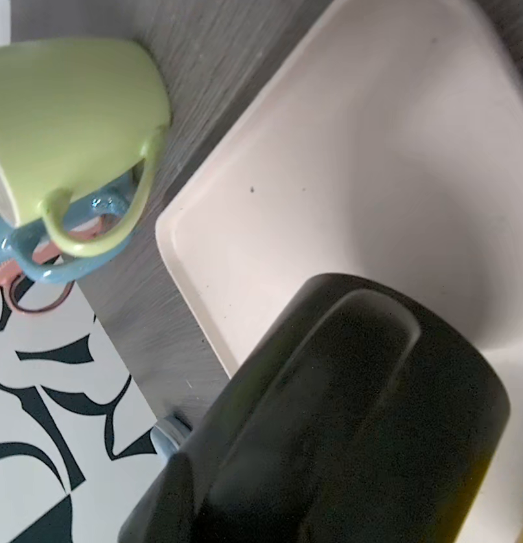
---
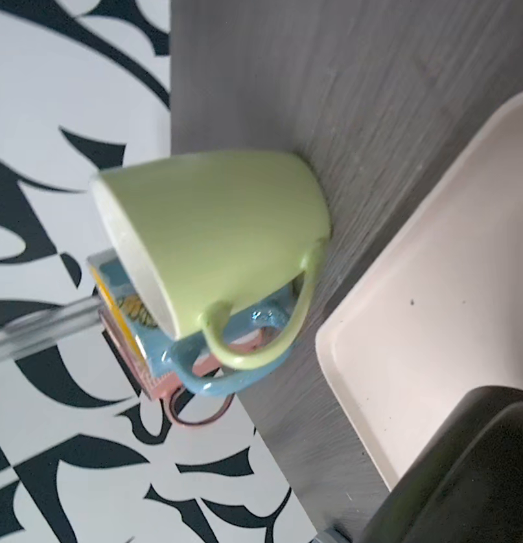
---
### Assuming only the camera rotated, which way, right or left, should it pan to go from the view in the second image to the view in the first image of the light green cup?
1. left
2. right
2.

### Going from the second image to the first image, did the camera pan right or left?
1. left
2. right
2.

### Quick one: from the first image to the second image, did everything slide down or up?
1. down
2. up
1.

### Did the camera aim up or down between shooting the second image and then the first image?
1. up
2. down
2.

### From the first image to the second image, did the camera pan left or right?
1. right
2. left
2.

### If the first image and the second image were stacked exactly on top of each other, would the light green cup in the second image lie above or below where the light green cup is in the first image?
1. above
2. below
2.

